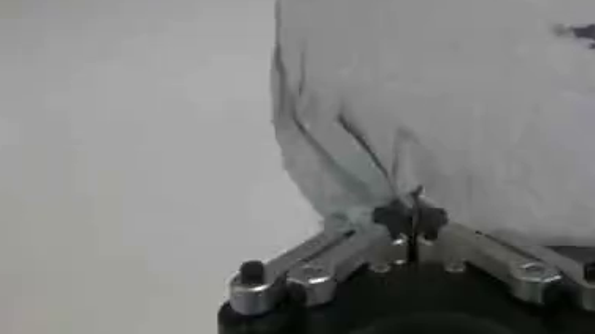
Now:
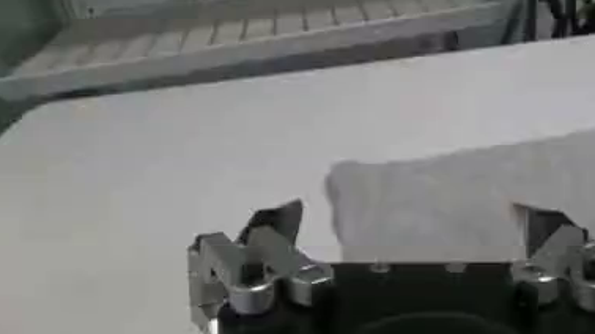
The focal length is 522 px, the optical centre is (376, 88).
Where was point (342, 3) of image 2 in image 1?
out of view
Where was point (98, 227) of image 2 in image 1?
[53, 50]
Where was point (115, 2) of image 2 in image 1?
out of view
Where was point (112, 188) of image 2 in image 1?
[70, 26]
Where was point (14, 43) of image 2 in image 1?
out of view
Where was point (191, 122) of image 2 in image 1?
out of view
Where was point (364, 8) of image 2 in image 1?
out of view
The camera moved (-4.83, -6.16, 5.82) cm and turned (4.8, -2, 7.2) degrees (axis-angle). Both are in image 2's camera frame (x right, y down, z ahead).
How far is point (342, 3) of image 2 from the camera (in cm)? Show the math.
Match in image 1: out of view, so can't triangulate
Depth by eye: about 110.2 cm
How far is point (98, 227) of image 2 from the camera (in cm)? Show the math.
Match in image 1: (53, 50)
Lens distortion: small
With the camera's turn undone = (53, 50) rotated by (-4.8, 2, -7.2) degrees = (78, 133)
Disparity in y = 133 - 227 = -94 px
Pixels from centre = 133 - 88 = 45 px
Depth = (focal length * move down - pixels from centre * move ahead) / disparity = (522 * (-6.16) - 45 * 5.82) / (-94) = (-3215.52 - 261.9) / (-94) = -3477.42 / (-94) = 37.0 cm
